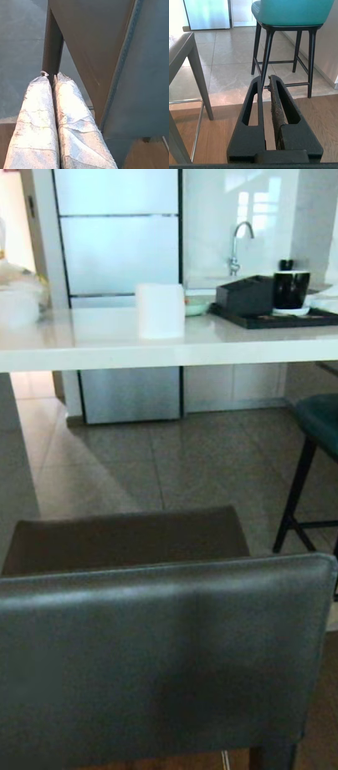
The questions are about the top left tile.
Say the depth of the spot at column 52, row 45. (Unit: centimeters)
71 cm
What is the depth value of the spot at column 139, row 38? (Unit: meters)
0.26 m
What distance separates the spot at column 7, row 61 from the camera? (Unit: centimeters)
133 cm
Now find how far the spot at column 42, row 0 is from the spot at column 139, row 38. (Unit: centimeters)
177 cm
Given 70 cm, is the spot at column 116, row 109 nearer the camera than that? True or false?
true
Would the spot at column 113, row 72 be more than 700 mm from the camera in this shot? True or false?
false
